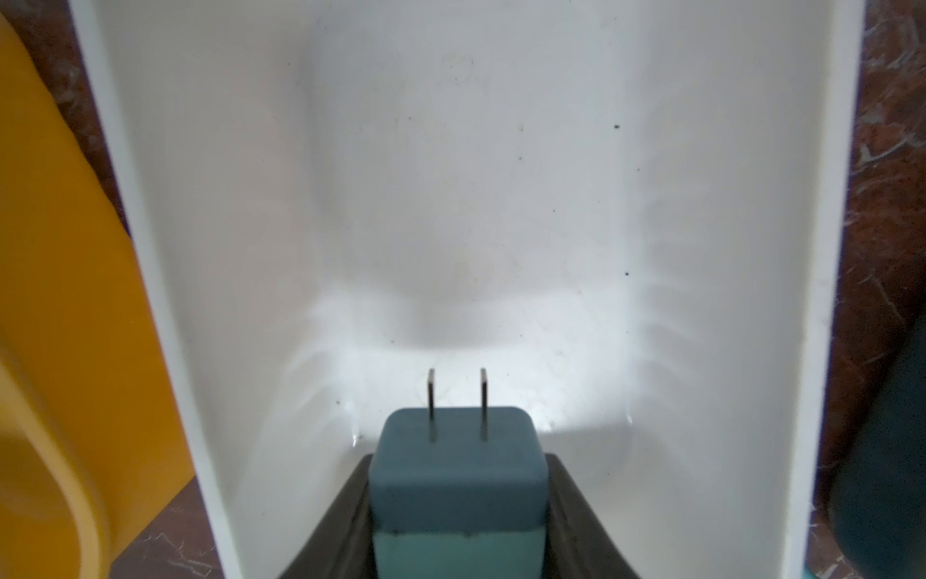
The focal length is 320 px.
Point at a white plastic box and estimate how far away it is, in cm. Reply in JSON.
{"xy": [397, 201], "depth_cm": 13.6}
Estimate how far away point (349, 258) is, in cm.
14.1
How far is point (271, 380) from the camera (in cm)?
11.0
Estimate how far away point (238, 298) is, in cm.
10.0
